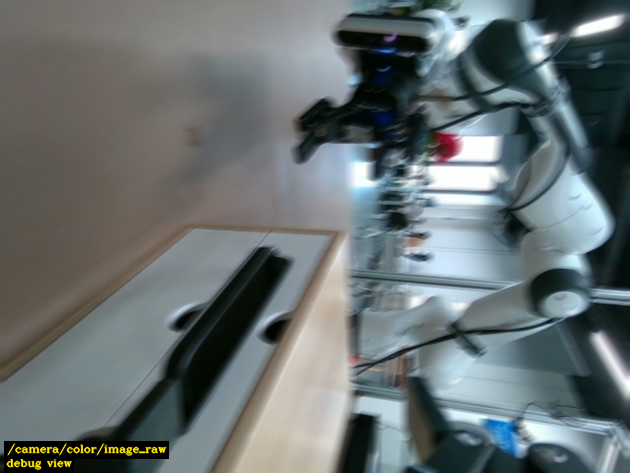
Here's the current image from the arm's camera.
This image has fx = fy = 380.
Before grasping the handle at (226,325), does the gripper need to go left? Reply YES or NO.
YES.
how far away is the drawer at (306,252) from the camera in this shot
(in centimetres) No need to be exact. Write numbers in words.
Forty-one centimetres.
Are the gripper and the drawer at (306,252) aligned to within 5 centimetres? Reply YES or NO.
YES.
